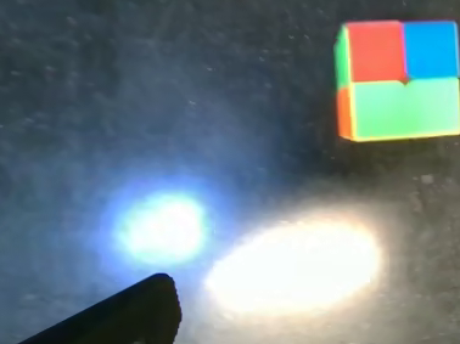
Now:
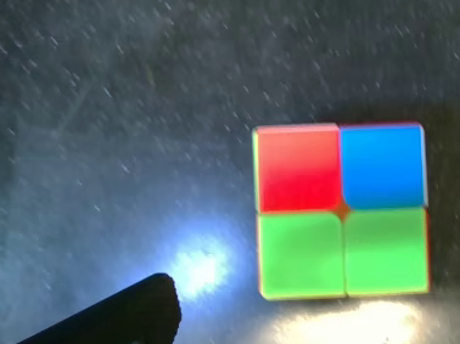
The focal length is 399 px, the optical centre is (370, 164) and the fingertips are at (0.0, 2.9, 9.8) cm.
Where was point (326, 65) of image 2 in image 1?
out of view
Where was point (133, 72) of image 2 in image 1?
out of view
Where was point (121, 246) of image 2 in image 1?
[213, 129]
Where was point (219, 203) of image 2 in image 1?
[288, 95]
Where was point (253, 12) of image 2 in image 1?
out of view
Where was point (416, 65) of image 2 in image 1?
out of view
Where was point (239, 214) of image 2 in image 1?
[304, 102]
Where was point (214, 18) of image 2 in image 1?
out of view
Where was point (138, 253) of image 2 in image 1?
[227, 134]
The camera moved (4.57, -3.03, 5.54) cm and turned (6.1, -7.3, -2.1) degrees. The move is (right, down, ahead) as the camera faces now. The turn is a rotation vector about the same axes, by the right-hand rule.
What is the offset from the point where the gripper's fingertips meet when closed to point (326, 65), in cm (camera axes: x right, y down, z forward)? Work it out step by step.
In image 1: out of view, so can't triangulate
Estimated depth ≈ 16.2 cm
Right of the camera = (x - centre x) * depth / focal length = (326 - 370) * 16.2 / 399 = -1.8 cm
Down from the camera = (y - centre y) * depth / focal length = (65 - 164) * 16.2 / 399 = -4.0 cm
Offset = (right, down, depth) - fingertips = (-1.8, -4.0, 16.2) - (0.0, 2.9, 9.8) = (-1.8, -6.9, 6.4) cm
Between the fingers? no
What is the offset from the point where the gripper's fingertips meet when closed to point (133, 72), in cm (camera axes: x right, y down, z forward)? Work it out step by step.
In image 1: out of view, so can't triangulate
Estimated depth ≈ 16.0 cm
Right of the camera = (x - centre x) * depth / focal length = (133 - 370) * 16.0 / 399 = -9.5 cm
Down from the camera = (y - centre y) * depth / focal length = (72 - 164) * 16.0 / 399 = -3.7 cm
Offset = (right, down, depth) - fingertips = (-9.5, -3.7, 16.0) - (0.0, 2.9, 9.8) = (-9.5, -6.6, 6.2) cm
Between the fingers? no
